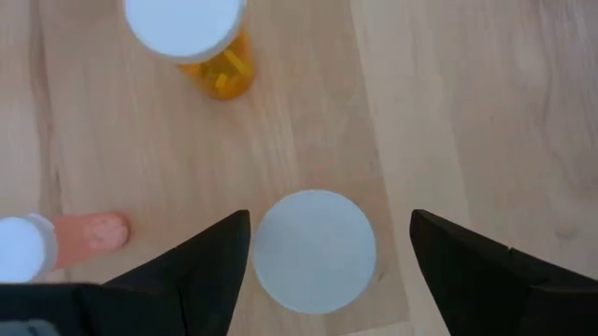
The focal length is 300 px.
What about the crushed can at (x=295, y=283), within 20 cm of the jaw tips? No crushed can in view.
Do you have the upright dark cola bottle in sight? No.
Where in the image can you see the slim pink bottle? (x=56, y=242)
